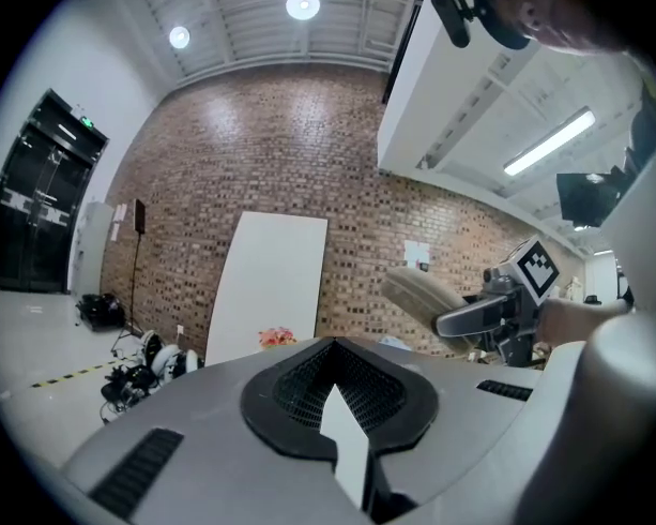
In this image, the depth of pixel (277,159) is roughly 1.63m.
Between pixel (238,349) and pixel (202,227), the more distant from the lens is pixel (202,227).
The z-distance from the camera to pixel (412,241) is 1.57m.
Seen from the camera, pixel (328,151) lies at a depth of 1.66m.
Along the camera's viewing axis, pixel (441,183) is 1.67m out.
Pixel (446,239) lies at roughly 1.59m from the camera.
